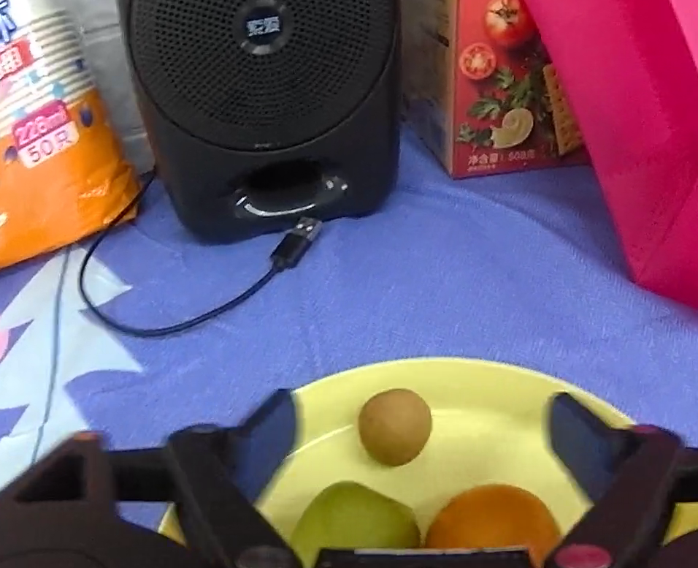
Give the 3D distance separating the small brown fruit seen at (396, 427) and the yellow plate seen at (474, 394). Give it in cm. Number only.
3.7
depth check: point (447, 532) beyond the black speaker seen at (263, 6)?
No
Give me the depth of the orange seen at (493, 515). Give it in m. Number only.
0.131
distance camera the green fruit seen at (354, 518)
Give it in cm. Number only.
13.8
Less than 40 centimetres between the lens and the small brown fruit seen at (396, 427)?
Yes
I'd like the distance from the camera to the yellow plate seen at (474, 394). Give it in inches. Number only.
7.5
